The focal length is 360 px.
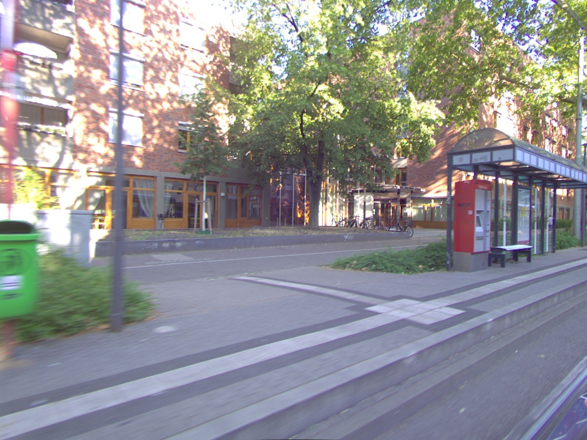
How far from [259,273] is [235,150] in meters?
12.6

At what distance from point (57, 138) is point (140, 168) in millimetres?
4034

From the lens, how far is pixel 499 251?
8.79m

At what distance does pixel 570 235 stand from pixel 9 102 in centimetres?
1986

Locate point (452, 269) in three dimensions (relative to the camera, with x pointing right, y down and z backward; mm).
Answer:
(3505, 1047, -7983)

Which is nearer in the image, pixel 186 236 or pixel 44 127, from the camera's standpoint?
pixel 186 236

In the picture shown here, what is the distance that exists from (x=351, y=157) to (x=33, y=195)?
1564 cm

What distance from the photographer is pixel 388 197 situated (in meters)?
39.8

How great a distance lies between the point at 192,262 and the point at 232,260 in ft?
3.68

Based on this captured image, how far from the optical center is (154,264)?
922cm

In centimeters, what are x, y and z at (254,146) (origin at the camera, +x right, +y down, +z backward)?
(-243, -447, -2303)

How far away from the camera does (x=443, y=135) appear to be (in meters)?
35.5

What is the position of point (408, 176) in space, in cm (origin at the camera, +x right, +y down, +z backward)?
(1190, -434, -3754)

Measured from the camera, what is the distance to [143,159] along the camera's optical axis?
20.5 metres

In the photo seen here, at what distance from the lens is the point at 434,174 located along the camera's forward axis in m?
35.3

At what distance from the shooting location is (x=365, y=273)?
299 inches

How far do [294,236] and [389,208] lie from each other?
23753 mm

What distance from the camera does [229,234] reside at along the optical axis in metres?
14.6

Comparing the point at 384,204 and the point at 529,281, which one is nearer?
the point at 529,281

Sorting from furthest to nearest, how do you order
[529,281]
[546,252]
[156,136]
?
1. [156,136]
2. [546,252]
3. [529,281]

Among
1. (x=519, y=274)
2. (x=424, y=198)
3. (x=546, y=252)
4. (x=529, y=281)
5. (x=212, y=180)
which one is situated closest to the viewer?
(x=529, y=281)

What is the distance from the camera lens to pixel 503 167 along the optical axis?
830 cm

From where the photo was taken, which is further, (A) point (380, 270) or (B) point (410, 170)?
(B) point (410, 170)
